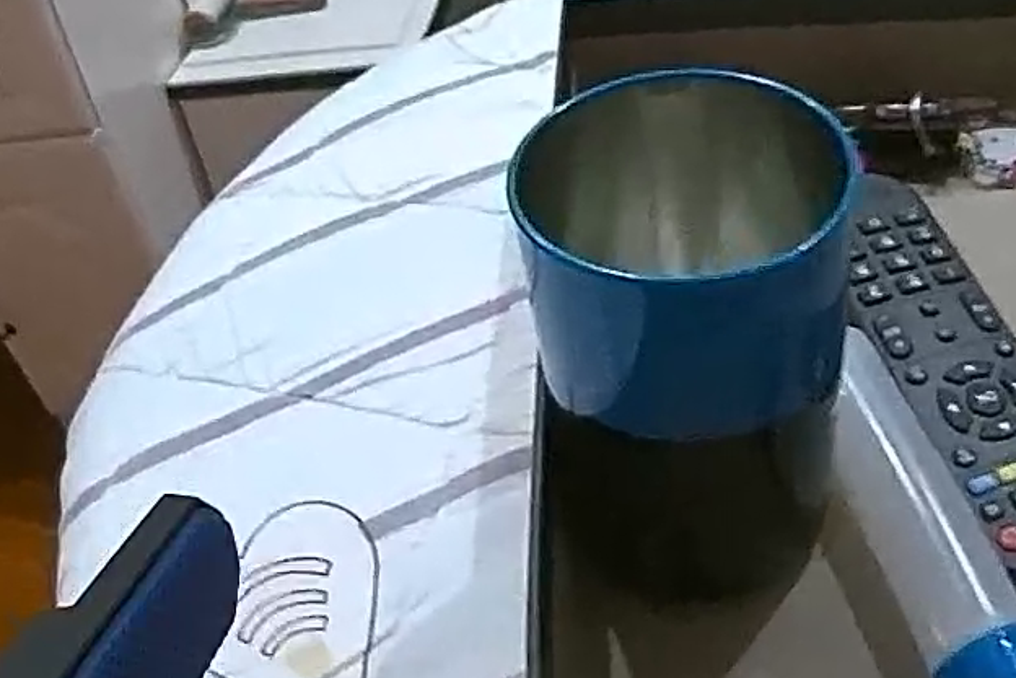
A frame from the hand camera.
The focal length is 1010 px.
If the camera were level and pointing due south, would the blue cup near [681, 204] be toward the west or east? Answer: west
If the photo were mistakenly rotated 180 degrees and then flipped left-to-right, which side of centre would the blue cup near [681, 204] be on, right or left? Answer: right
